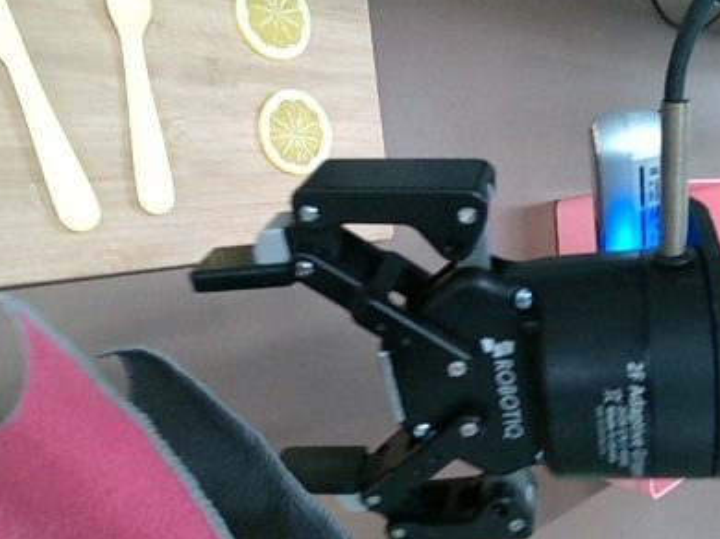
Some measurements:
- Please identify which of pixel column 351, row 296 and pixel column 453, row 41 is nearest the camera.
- Pixel column 351, row 296
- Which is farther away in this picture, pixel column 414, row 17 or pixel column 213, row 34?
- Pixel column 414, row 17
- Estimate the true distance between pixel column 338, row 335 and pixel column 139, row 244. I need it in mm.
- About 182 mm
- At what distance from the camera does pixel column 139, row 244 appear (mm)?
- About 447 mm
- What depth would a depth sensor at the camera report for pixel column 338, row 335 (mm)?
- About 571 mm
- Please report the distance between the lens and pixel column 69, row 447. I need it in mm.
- About 243 mm
